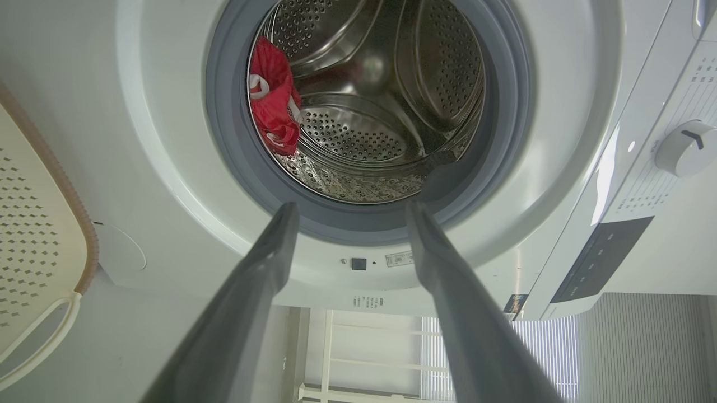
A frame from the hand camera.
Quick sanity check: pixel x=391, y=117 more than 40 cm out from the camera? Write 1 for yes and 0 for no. 1
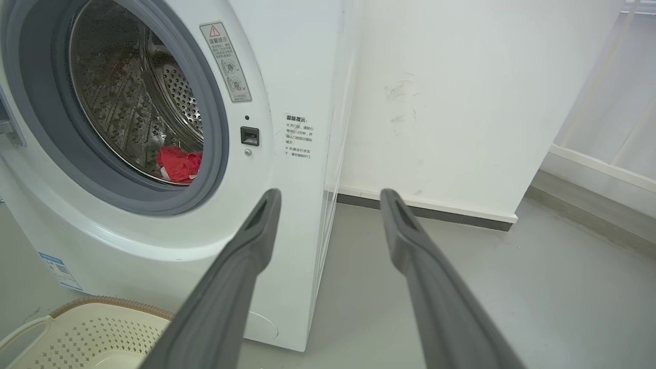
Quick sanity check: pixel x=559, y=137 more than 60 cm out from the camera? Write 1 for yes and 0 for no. 1
